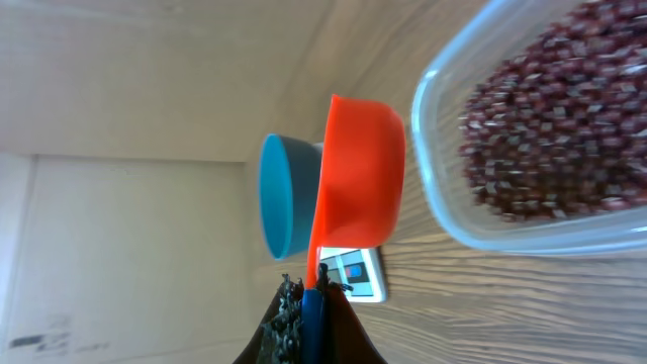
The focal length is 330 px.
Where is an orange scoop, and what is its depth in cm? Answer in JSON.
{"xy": [365, 141], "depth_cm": 10.9}
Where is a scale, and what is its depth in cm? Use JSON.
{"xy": [354, 263], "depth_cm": 40.6}
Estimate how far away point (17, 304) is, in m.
0.896
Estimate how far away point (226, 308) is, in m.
1.108
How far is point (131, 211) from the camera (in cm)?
105.4
